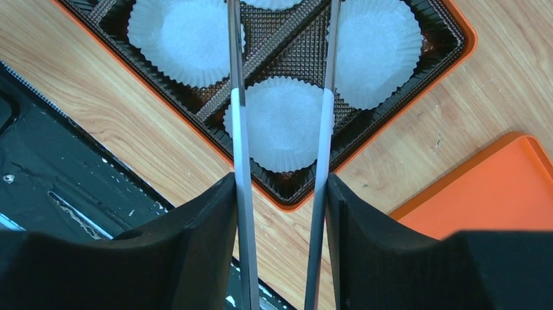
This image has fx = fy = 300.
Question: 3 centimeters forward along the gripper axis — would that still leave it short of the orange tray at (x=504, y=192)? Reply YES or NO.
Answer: YES

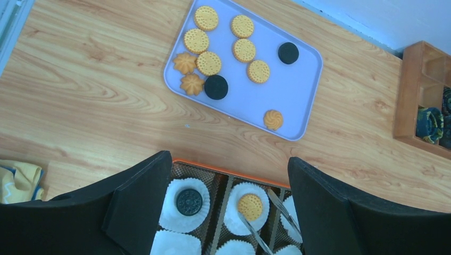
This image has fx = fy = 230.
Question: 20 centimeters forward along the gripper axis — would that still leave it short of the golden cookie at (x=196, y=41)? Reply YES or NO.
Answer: YES

